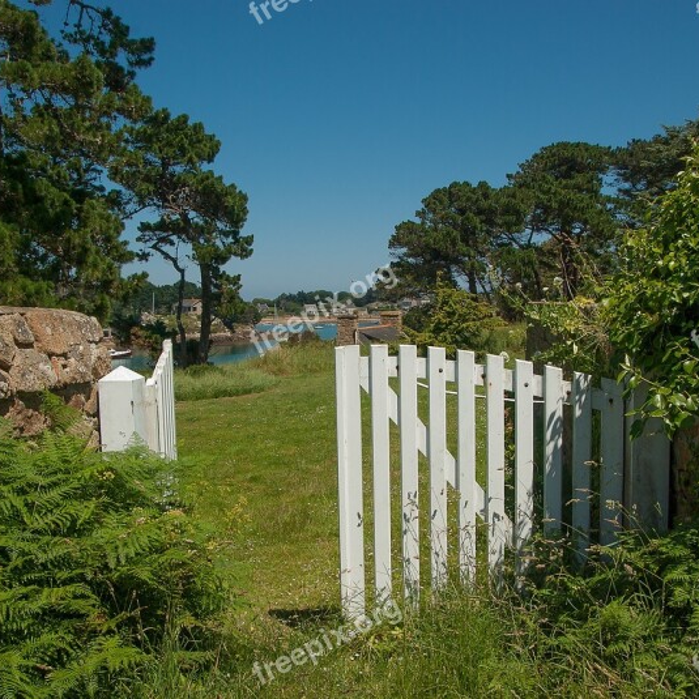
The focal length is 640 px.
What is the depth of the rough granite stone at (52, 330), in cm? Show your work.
Endpoints: (40, 308), (61, 356)
Actual size ≈ 30.6 cm
Size in pixels = √((61 − 40)² + (356 − 308)²) = 52 px
Depth = focal length × actual size ÷ size in pixels = 640 × 30.6 ÷ 52 = 376.6 cm
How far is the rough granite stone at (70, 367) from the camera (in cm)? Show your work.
Endpoints: (74, 346), (83, 383)
Actual size ≈ 23.8 cm
Size in pixels = √((83 − 74)² + (383 − 346)²) = 38 px
Depth = focal length × actual size ÷ size in pixels = 640 × 23.8 ÷ 38 = 400.8 cm
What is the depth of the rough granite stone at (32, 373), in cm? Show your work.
Endpoints: (8, 372), (55, 372)
Actual size ≈ 25.7 cm
Size in pixels = 55 − 8 = 47 px
Depth = focal length × actual size ÷ size in pixels = 640 × 25.7 ÷ 47 = 350.0 cm
